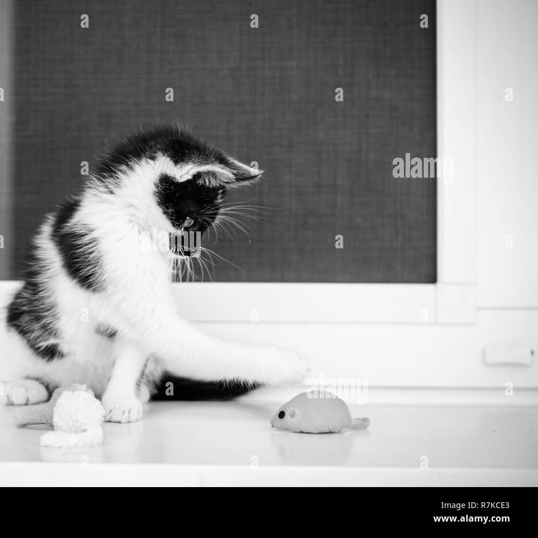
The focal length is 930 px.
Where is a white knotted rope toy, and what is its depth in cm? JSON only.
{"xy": [67, 417], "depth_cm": 58.5}
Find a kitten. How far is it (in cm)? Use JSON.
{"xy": [130, 282], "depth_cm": 63.5}
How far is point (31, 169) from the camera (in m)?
0.767
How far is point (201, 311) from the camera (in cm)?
74.4
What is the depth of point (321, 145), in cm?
75.3
